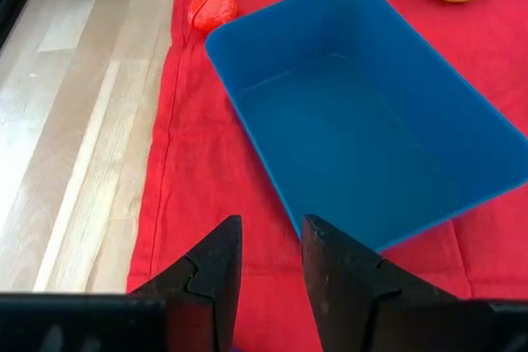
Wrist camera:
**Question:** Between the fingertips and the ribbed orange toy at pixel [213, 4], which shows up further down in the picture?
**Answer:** The fingertips.

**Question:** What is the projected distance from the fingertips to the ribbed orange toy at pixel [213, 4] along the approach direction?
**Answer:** Approximately 235 mm.

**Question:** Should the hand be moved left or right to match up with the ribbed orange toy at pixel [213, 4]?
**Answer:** Left.

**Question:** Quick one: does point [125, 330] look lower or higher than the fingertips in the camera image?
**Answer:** Lower.

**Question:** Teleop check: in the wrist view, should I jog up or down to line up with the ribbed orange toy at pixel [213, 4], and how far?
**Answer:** Up: 94 mm.

